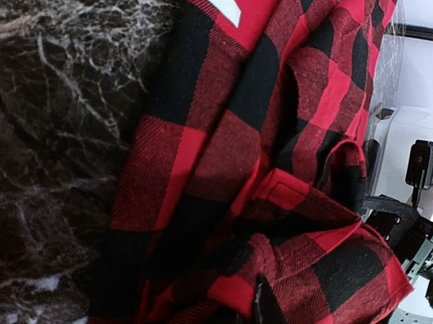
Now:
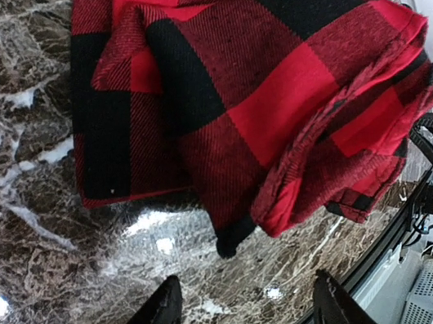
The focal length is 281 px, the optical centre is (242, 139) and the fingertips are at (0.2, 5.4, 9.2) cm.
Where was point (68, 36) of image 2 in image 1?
[106, 222]
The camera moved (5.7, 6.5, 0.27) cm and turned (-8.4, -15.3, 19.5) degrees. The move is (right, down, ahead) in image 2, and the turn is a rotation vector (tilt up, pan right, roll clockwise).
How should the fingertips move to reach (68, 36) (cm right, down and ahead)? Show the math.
In image 1: (106, 222)
Lens distortion: too large to triangulate
Depth ≈ 9.2 cm
Right of the camera ≈ -6.9 cm
Down from the camera ≈ -4.1 cm
From the fingertips = (right, down, depth) - fingertips = (-6.9, -4.1, 9.2) - (0.2, 5.4, 9.2) = (-7.1, -9.5, 0.0) cm
Between the fingers? no
